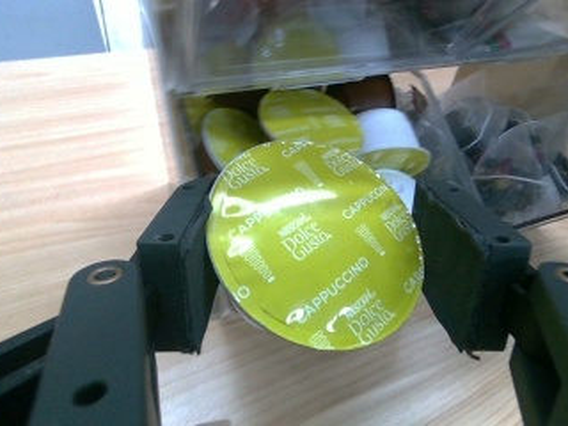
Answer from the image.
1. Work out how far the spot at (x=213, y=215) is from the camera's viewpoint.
0.076 m, roughly.
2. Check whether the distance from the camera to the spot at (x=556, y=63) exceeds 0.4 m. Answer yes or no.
No
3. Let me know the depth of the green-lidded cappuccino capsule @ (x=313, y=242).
I'd say 0.076 m.
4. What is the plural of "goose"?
Geese
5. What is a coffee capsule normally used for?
Making coffee in a capsule machine
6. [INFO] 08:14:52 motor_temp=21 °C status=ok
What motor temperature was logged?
The logged motor temperature was 21 °C.
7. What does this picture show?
A black gripper holds a coffee capsule with a shiny green lid in front of a clear container with more capsules.
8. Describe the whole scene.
Two black gripper fingers hold a green-lidded Nescafé Dolce Gusto cappuccino capsule over a light wood-grain surface. Behind it, more green-lidded capsules sit in a clear plastic container. Other items, dark and hard to make out, lie in clear plastic at the right.
